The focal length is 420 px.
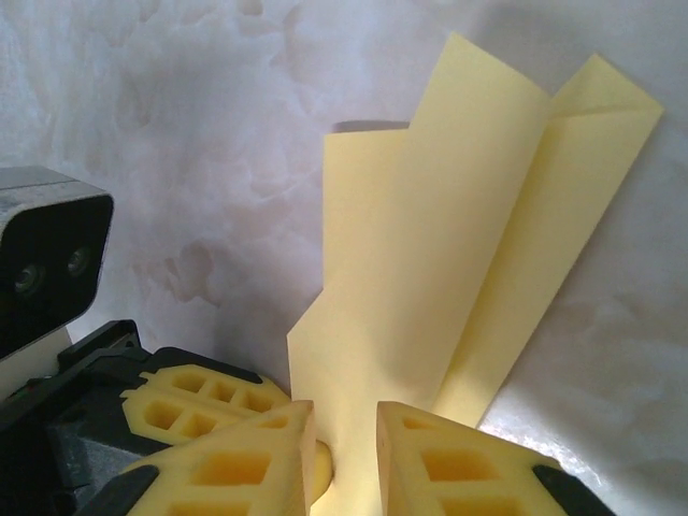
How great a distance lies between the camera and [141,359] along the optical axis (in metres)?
0.145

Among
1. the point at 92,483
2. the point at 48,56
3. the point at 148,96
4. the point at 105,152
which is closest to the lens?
the point at 92,483

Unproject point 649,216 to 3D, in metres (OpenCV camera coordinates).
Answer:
(0.058, -0.009, 0.079)

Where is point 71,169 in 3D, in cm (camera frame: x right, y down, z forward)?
(-17.4, -5.9, 26.6)

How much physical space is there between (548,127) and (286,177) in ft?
0.270

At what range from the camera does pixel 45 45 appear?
271 mm

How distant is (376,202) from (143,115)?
0.465ft

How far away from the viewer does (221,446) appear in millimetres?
71

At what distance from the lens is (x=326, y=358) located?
0.135 metres

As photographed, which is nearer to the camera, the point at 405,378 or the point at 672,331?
the point at 672,331

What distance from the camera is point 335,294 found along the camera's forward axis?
0.130 meters

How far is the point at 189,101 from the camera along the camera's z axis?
0.568 feet

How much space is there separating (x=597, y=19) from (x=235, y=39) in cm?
11.6

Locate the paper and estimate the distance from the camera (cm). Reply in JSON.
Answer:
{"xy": [452, 247], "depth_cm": 10.2}

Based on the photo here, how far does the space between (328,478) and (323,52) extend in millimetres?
132

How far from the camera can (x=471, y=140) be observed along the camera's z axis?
0.315ft

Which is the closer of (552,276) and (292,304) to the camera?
(552,276)

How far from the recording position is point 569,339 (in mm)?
91
